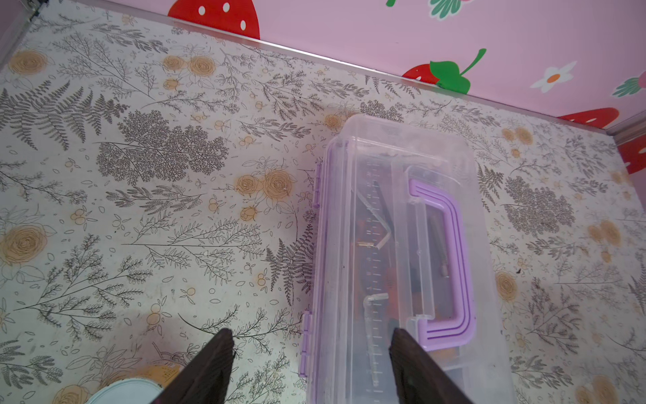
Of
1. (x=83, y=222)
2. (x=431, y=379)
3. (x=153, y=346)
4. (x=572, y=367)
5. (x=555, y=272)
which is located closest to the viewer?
(x=431, y=379)

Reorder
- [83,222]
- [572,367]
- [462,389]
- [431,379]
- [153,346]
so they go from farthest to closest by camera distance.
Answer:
[572,367], [83,222], [153,346], [462,389], [431,379]

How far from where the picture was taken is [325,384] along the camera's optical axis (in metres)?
0.161

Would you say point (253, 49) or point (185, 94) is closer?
point (185, 94)

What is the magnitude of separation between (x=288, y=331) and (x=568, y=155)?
0.632 meters

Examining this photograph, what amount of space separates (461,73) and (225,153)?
47.5cm

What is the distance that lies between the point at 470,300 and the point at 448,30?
1.388 ft

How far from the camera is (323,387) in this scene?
16.2 cm

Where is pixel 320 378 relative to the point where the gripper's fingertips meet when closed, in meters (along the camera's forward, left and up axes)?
(0.072, -0.006, -0.063)

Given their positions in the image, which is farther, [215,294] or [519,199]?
[519,199]

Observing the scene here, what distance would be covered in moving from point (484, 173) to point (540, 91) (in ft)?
0.825

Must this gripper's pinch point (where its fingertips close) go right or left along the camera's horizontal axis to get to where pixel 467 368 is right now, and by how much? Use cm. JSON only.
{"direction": "right", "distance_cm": 11.6}

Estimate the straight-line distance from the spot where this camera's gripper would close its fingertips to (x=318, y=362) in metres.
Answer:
0.095

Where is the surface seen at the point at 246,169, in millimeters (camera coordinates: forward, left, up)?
(318, 95, 56)

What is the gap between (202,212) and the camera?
0.288m

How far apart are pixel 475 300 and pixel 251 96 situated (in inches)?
14.85

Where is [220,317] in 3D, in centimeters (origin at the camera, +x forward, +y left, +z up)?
(25.7, 10.5, -11.2)

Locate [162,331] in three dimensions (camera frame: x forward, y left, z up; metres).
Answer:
(0.242, 0.162, -0.120)

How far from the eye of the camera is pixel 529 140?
45.3cm

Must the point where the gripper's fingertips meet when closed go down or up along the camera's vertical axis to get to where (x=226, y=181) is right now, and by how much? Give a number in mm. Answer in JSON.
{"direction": "up", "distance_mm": 89}

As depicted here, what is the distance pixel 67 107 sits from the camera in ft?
0.974

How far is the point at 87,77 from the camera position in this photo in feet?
1.033

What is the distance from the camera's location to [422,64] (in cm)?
44.0

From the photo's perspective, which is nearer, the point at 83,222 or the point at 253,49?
the point at 83,222

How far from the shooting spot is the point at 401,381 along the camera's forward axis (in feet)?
0.273

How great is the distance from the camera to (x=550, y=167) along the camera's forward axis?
0.441 meters

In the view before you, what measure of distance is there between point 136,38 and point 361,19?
360 millimetres
